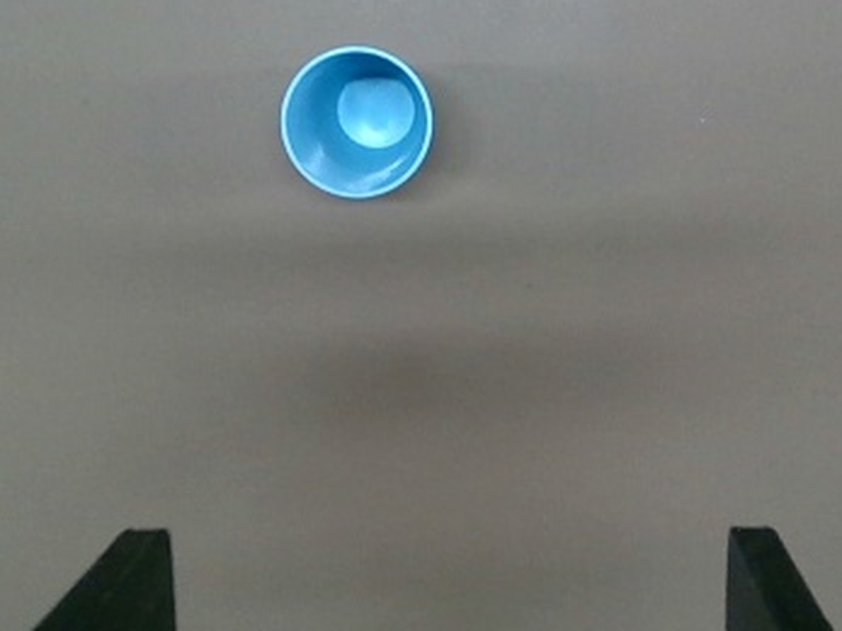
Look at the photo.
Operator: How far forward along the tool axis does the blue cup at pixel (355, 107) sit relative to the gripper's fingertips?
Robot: Around 0.429 m.
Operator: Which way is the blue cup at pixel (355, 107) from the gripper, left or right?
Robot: Left.
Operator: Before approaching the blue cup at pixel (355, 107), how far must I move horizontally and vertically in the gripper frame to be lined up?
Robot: 0.088 m left; 0.077 m up.
